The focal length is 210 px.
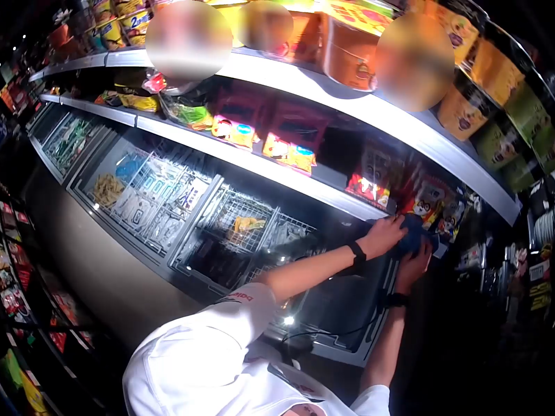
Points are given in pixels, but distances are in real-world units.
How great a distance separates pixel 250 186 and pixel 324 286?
69.1cm

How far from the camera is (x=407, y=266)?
19.27 inches

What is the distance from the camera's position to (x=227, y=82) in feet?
1.629

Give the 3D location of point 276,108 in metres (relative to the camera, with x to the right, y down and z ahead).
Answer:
(-0.001, -0.258, 0.514)

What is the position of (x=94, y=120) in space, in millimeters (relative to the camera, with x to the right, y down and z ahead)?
(-1724, -827, 1330)

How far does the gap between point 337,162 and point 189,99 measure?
1.448ft

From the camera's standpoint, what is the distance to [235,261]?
1021mm

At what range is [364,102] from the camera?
0.317 metres

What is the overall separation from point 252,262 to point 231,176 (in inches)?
18.01

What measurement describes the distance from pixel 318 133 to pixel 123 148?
137.8cm

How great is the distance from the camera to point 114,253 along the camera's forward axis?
52.32 inches

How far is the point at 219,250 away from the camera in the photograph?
1063mm

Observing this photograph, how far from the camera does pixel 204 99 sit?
493 mm

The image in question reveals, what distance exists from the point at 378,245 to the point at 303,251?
2.046 feet

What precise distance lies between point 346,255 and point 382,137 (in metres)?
0.354

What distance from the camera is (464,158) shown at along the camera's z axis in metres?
0.270

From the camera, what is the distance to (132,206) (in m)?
1.054

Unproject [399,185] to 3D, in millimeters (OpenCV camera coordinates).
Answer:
(358, -64, 551)
